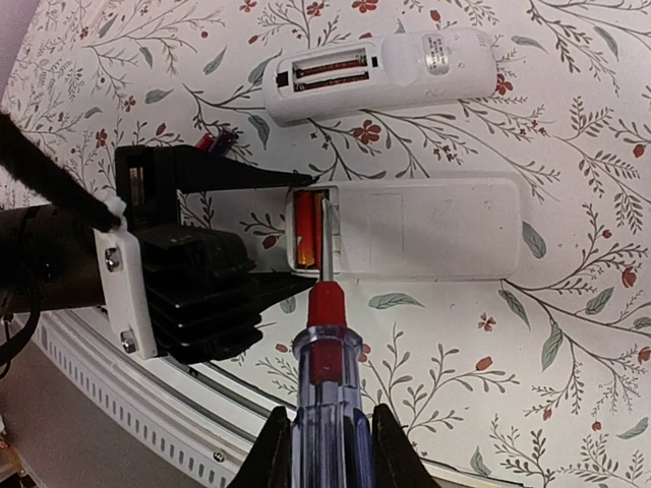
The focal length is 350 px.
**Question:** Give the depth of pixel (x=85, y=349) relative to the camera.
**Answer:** 0.280 m

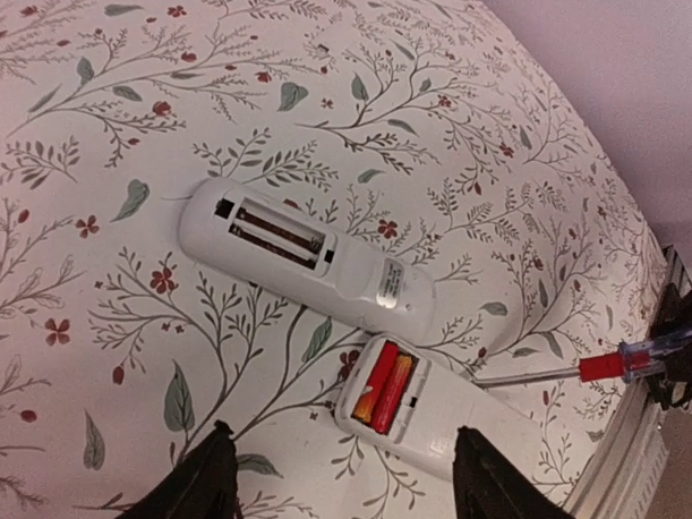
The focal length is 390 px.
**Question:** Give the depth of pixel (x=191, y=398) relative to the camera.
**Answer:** 0.158 m

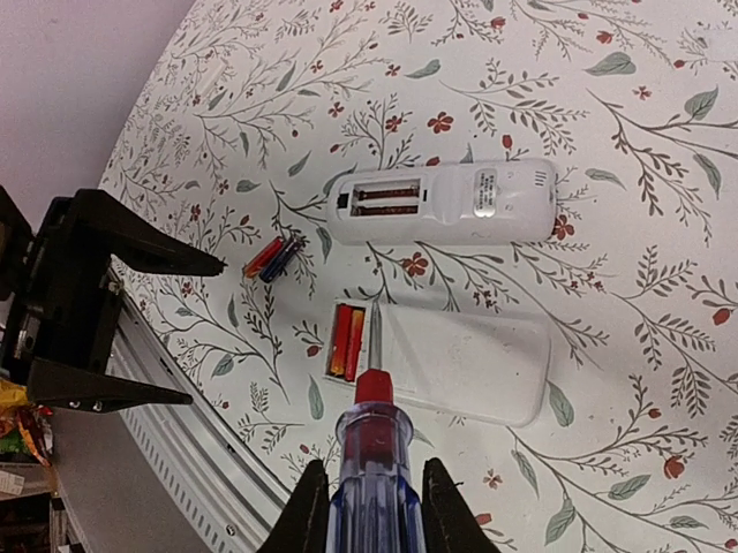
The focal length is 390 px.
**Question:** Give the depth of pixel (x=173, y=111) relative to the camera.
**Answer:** 0.443 m

